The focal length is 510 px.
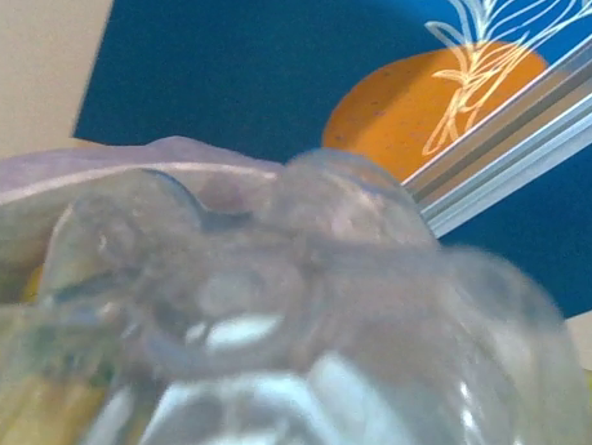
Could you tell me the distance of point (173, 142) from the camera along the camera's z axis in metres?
0.161

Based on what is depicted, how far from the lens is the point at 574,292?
32.0 centimetres

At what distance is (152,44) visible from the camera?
26.9cm

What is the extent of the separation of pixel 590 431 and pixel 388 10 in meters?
0.239

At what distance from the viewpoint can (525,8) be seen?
0.269 meters

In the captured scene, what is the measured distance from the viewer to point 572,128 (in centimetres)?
31.7

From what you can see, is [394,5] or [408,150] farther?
[408,150]

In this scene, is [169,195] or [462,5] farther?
[462,5]

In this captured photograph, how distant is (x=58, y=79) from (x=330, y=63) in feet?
0.510

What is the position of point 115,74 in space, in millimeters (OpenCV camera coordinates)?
(-102, -84, 285)

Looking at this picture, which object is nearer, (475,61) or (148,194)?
(148,194)

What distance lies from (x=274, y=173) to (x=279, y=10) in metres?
0.124

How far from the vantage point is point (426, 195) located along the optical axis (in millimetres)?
409

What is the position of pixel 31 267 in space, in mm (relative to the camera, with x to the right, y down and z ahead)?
(-78, 13, 152)

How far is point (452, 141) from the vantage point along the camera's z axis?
1.231ft

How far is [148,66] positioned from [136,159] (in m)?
0.155

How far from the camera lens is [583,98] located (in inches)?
11.99
